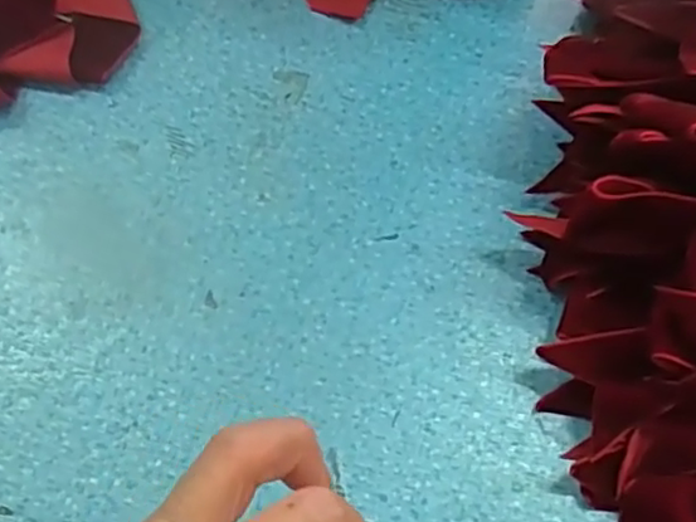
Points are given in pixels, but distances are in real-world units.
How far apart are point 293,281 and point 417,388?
6.7 centimetres

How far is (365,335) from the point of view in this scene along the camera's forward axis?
306 millimetres

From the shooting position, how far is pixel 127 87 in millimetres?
359

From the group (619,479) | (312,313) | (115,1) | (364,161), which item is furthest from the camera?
(115,1)

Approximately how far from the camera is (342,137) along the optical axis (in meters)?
0.347

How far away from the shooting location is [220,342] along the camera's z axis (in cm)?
30.4

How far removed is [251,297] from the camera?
0.313 meters

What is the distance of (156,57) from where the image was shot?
0.367 meters

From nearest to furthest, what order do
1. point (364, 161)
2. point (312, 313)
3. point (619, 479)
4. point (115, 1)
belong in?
point (619, 479) → point (312, 313) → point (364, 161) → point (115, 1)

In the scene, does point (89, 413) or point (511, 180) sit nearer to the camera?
point (89, 413)

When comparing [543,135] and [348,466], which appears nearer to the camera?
[348,466]

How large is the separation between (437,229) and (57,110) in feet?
0.608

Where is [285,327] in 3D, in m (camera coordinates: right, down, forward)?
(-0.026, 0.027, 0.307)

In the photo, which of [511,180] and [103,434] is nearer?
[103,434]

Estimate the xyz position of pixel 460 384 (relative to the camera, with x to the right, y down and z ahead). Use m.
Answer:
(0.043, 0.048, 0.297)

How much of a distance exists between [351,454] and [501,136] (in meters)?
0.157

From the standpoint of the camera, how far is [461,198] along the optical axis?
1.094 ft

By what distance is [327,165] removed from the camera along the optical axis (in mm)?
341

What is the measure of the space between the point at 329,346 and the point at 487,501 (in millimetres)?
83

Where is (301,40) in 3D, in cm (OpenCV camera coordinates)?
(-2.3, -10.6, 37.2)

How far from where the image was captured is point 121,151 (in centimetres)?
34.4

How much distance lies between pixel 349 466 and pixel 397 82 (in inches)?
7.04

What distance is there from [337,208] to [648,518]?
16.8 cm
